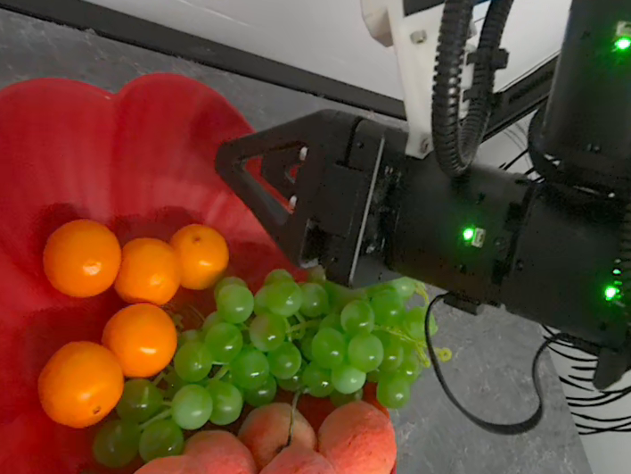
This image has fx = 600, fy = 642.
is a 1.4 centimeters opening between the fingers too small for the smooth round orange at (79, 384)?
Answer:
yes
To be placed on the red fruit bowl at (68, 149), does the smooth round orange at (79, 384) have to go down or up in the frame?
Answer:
up
